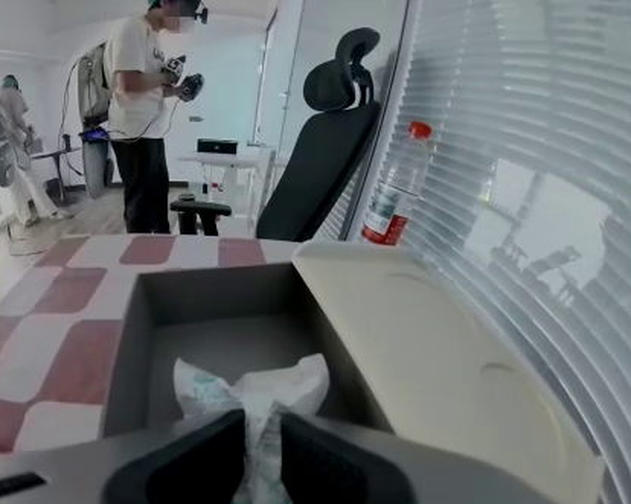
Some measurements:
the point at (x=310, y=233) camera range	0.49 m
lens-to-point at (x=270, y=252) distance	0.35 m
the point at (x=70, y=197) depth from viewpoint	2.27 m
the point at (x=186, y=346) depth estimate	0.16 m
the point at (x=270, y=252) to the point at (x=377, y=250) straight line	0.18 m
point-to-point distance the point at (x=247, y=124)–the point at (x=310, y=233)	3.35 m
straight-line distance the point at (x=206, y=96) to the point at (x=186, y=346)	3.69 m
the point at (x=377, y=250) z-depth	0.22 m
